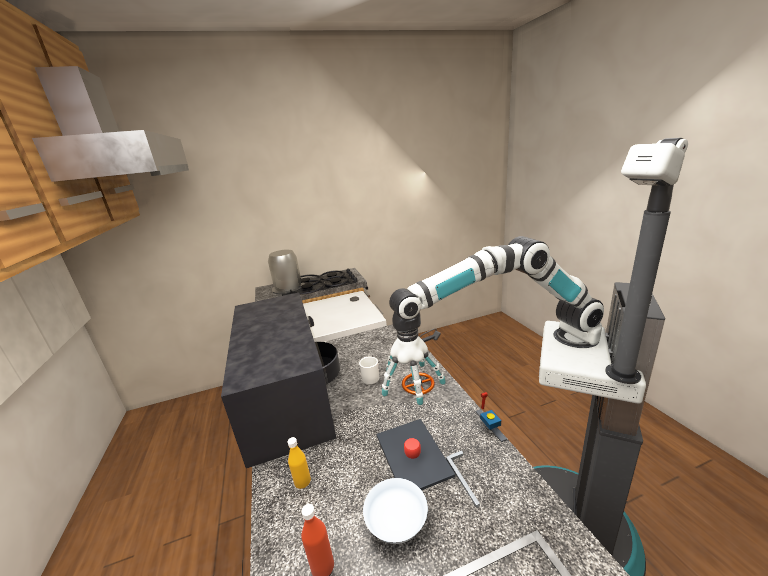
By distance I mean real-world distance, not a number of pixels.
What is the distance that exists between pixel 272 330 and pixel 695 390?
8.450 ft

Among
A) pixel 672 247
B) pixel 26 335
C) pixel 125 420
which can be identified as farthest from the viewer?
pixel 125 420

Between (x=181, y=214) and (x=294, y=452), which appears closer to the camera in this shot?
(x=294, y=452)

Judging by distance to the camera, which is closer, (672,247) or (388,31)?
(672,247)

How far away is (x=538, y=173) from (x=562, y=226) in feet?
1.719

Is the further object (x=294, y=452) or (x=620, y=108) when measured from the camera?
(x=620, y=108)

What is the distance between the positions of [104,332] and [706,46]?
426.1 cm

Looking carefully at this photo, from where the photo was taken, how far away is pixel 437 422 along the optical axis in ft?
4.244

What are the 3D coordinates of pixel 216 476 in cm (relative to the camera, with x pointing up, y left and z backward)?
(-123.5, 109.7, -223.3)

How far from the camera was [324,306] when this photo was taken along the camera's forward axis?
2.468 metres

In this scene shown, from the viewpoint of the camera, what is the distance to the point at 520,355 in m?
3.135

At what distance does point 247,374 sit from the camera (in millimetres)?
1155

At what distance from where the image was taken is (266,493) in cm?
108.7

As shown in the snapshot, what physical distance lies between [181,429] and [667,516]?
3174 mm

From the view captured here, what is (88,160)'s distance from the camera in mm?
1460

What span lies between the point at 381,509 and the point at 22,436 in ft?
7.010

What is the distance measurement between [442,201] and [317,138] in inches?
49.76

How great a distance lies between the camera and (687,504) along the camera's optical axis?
5.903ft

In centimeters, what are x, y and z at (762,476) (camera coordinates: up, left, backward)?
(-105.0, -210.8, -189.9)

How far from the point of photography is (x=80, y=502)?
84.63 inches

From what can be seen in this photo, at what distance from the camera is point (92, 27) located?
2.035 meters

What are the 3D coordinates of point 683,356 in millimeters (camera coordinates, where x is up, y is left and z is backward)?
(-436, -1908, -2172)

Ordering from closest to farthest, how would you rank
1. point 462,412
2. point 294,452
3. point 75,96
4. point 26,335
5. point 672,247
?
point 294,452, point 462,412, point 75,96, point 26,335, point 672,247
